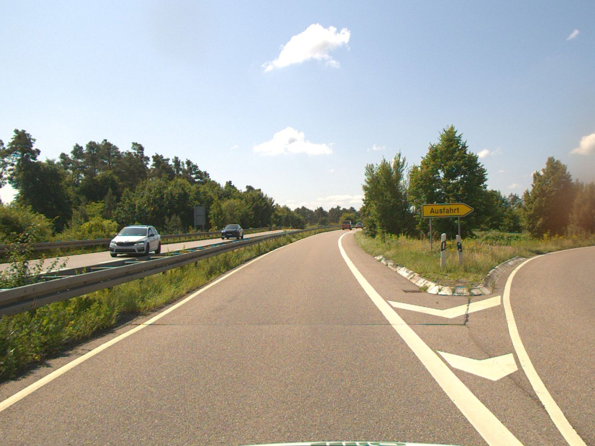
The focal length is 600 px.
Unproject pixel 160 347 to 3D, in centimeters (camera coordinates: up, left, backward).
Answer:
(-154, 178, -790)

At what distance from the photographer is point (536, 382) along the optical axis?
5.91 metres

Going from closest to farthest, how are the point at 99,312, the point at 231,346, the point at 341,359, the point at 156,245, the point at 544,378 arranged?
the point at 544,378 < the point at 341,359 < the point at 231,346 < the point at 99,312 < the point at 156,245

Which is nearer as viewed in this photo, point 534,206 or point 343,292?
point 343,292

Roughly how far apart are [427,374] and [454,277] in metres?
9.03

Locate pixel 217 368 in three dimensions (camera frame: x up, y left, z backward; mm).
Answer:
(-1517, 871, -6609)

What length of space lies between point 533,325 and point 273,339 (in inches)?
163

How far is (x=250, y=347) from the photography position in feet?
25.3

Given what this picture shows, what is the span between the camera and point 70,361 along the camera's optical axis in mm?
7044

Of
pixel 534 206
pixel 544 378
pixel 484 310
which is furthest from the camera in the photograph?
pixel 534 206

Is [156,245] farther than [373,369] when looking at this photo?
Yes

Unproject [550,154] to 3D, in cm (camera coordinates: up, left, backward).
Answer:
(752, -2905, -6764)

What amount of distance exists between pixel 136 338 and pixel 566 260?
835 inches

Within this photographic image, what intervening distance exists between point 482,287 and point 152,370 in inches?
351

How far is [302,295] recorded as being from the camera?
1339 centimetres

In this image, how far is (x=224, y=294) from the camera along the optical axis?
13.9 metres

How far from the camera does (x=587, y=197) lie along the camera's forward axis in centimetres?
5682

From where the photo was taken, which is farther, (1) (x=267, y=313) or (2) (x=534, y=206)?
(2) (x=534, y=206)

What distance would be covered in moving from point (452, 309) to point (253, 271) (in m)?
10.2

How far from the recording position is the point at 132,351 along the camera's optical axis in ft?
24.9

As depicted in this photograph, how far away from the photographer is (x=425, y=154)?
3417 centimetres

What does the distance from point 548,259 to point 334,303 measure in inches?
640

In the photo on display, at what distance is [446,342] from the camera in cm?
800
